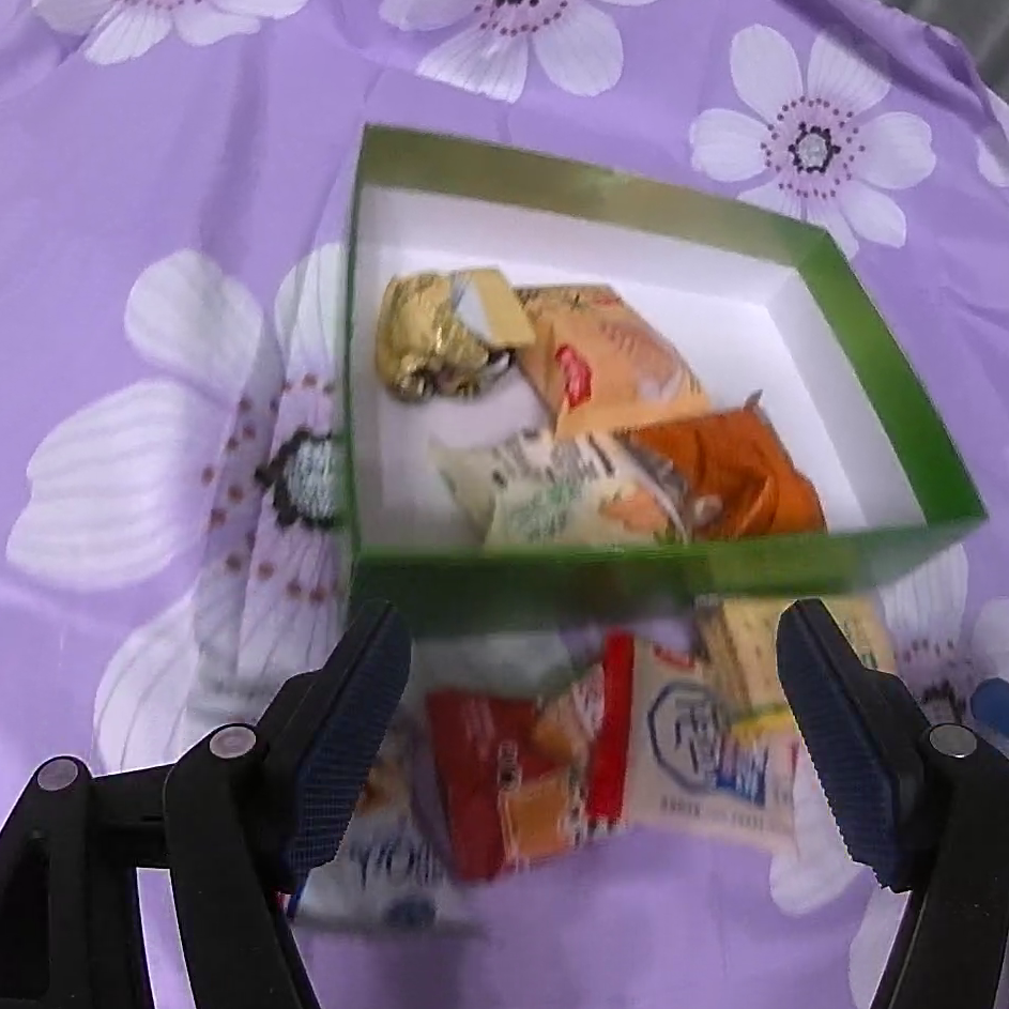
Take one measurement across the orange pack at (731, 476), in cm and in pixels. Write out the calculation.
True span ≈ 4.5 cm
Edges: (687, 504), (784, 444)
Span in the image = √((784 − 687)² + (504 − 444)²) = 114 px
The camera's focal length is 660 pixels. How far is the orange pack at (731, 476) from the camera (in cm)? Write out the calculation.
Distance = focal length × true span / span in the image = 660 × 4.5 / 114 = 26.1 cm
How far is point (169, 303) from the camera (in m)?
0.22
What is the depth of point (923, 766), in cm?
6.9
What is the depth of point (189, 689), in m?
0.16
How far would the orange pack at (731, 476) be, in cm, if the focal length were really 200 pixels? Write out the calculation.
Distance = focal length × true span / span in the image = 200 × 4.5 / 114 = 7.9 cm
